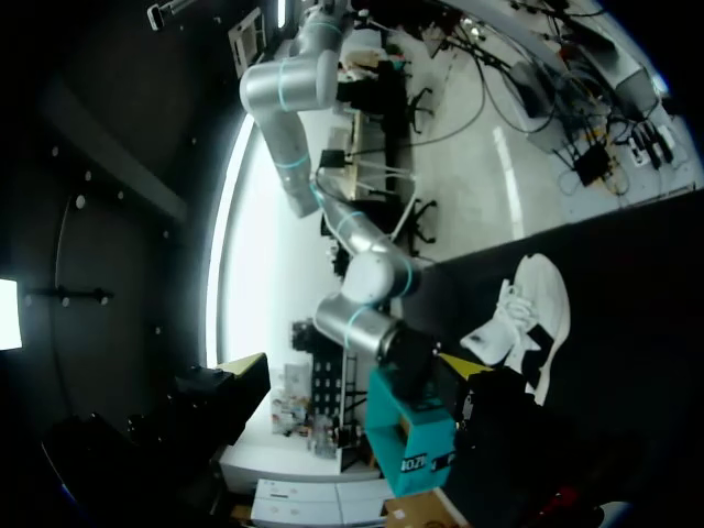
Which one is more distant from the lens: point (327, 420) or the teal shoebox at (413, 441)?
point (327, 420)

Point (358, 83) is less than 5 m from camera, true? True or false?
true

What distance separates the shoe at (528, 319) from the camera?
0.27 m

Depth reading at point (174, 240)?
2.51 m

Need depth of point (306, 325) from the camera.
2.70 m

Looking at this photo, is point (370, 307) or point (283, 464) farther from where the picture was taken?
point (283, 464)

